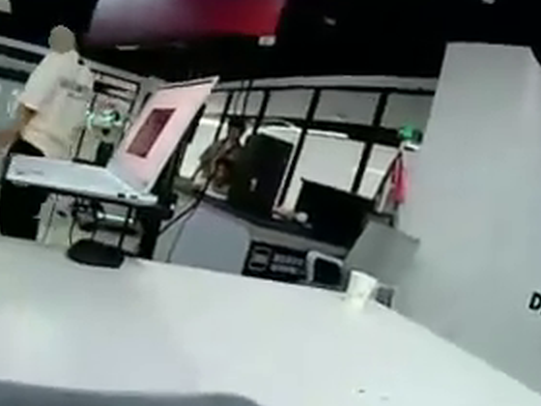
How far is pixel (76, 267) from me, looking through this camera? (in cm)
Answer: The depth is 60 centimeters.
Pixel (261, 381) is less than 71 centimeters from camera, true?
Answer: yes
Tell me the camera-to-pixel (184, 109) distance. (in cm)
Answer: Roughly 75 centimeters from the viewpoint.
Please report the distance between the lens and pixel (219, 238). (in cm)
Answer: The camera is 260 centimeters from pixel (219, 238).
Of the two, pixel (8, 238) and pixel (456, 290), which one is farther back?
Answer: Pixel (456, 290) lies farther out.
